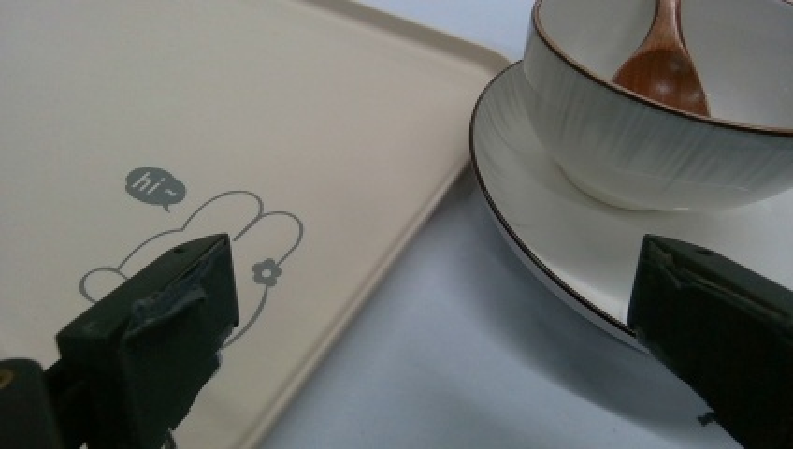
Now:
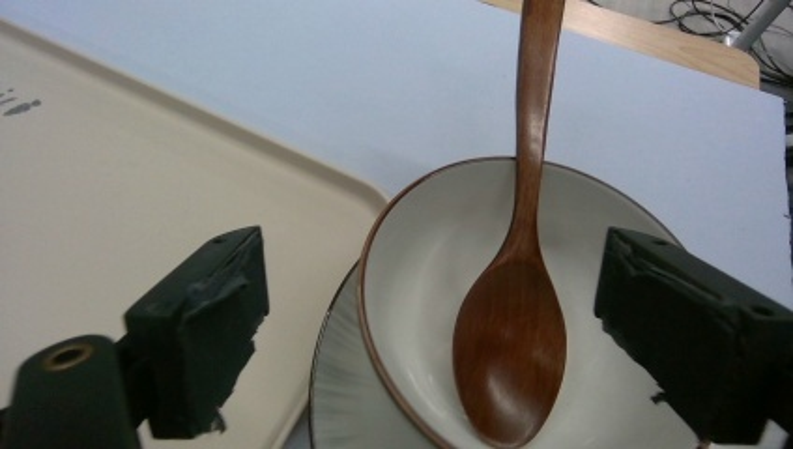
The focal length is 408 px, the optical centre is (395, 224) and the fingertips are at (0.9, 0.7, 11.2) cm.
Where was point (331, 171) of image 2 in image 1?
[449, 40]
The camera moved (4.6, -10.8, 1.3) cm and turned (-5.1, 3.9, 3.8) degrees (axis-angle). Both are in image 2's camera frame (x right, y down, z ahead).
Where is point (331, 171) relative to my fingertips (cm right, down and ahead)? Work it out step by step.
Match in image 1: (449, 40)
Lens distortion: small
Without the rotation = (449, 40) rotated by (5.1, -3.9, -3.8) degrees = (409, -7)
Shift in y = -7 - 171 = -178 px
Pixels from centre = -7 - 224 = -231 px
Depth = (focal length · move down - pixels from centre · move ahead) / shift = (408 · (-10.8) - (-231) · 1.3) / (-178) = (-4406.4 - (-300.3)) / (-178) = -4106.1 / (-178) = 23.1 cm
Right of the camera = (x - centre x) · depth / focal length = (331 - 395) · 23.1 / 408 = -3.6 cm
Down from the camera = (y - centre y) · depth / focal length = (171 - 224) · 23.1 / 408 = -3.0 cm
Offset = (right, down, depth) - fingertips = (-3.6, -3.0, 23.1) - (0.9, 0.7, 11.2) = (-4.5, -3.7, 11.9) cm
Between the fingers? no
